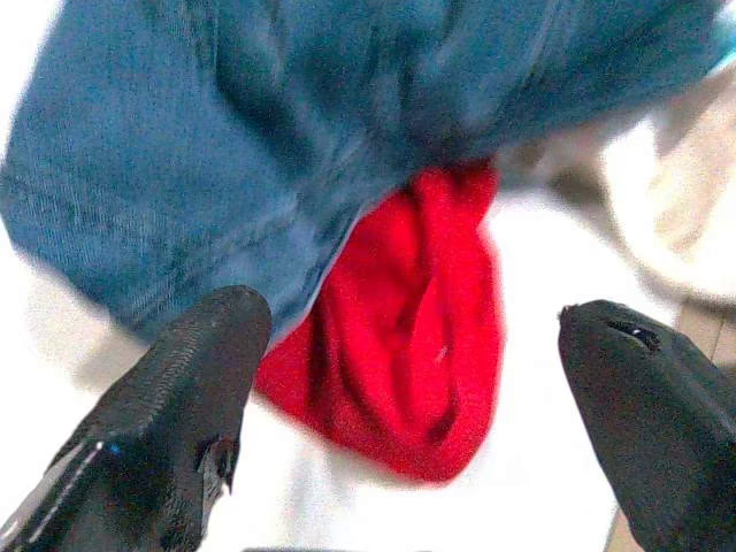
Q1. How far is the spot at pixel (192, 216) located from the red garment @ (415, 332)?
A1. 11.4 cm.

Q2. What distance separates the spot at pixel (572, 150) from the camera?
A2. 26.9 cm.

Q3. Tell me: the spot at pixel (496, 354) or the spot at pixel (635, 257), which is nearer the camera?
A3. The spot at pixel (496, 354).

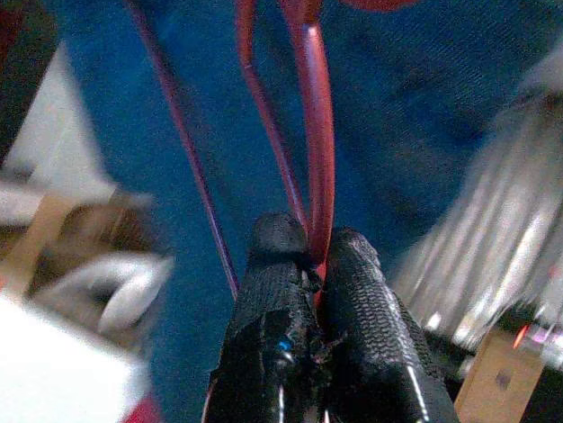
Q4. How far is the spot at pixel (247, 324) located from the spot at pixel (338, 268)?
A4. 2.2 cm.

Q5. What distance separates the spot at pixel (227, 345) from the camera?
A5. 6.2 cm.

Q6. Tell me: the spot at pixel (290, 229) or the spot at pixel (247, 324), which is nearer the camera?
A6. The spot at pixel (247, 324).

